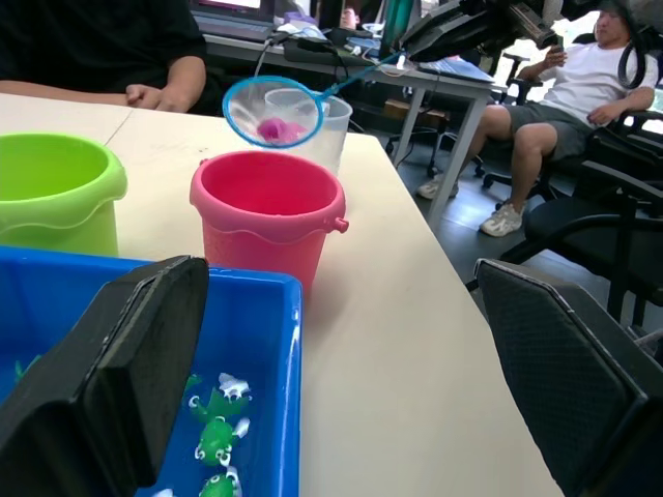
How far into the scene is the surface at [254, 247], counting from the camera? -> 259 mm
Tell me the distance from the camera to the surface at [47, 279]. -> 213 mm
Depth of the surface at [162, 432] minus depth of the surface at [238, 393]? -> -150 mm
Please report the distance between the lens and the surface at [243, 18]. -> 1344 mm
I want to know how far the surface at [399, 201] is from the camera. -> 497 mm
